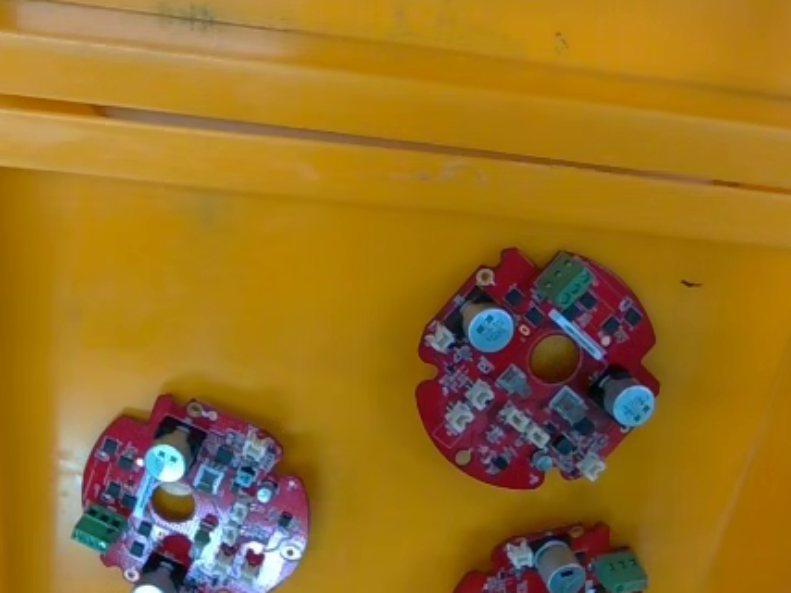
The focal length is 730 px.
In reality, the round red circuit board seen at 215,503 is 92 mm wide.
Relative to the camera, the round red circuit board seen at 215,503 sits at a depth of 283 mm.
